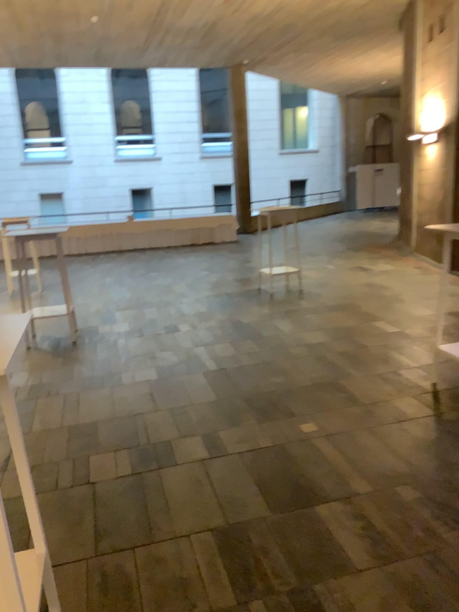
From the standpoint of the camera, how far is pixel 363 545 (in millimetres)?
2176

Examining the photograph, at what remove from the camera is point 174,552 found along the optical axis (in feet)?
7.21

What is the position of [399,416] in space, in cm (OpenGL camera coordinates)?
(111, -76, -329)

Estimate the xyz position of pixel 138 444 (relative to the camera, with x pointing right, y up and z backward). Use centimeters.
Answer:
(-55, -90, -312)

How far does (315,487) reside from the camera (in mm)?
2600

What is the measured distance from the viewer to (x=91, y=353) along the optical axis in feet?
15.6

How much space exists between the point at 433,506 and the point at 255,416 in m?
1.30

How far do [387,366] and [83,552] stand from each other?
277cm

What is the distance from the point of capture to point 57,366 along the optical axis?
14.7ft

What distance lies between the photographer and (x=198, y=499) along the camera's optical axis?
2547 mm

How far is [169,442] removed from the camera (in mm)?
3133

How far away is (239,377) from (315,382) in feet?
1.99

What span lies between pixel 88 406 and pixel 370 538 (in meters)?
2.21

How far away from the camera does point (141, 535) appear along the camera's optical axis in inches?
91.0

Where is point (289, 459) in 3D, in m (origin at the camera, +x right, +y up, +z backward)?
(0.34, -0.91, -2.88)

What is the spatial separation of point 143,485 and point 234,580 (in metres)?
0.82

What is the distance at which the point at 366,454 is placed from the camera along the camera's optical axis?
113 inches
